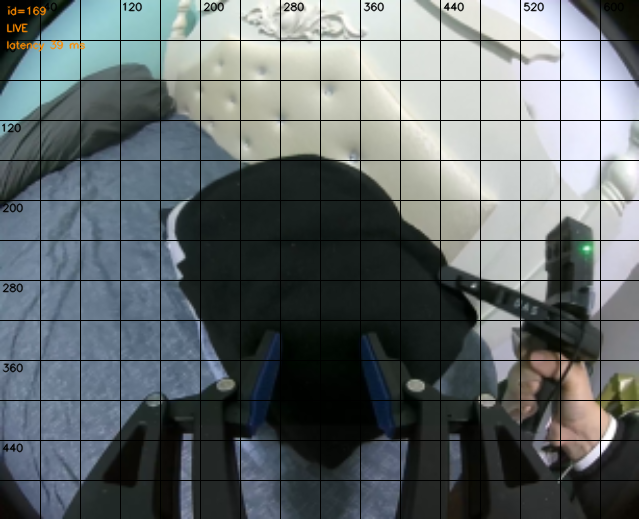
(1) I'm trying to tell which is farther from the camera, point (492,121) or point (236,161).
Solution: point (236,161)
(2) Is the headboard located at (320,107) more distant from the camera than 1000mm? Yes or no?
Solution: No
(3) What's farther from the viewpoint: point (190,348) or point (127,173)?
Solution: point (127,173)
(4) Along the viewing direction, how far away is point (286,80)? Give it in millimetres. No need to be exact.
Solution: 417
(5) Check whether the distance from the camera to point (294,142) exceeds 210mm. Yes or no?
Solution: Yes
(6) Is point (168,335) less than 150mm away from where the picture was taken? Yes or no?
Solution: No
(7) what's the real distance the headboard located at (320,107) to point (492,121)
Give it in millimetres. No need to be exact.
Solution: 322
